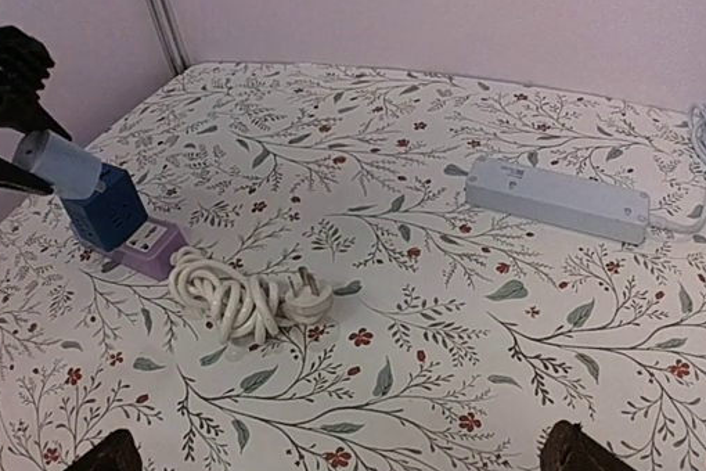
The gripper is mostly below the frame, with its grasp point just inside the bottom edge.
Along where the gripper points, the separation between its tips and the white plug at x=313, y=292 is 21.5 cm.
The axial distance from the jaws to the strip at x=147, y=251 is 30.4 cm.
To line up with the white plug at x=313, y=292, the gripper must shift left.
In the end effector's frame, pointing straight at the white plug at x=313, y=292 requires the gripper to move down.
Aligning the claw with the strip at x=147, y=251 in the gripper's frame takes 17.6 cm to the left and 11.8 cm down.
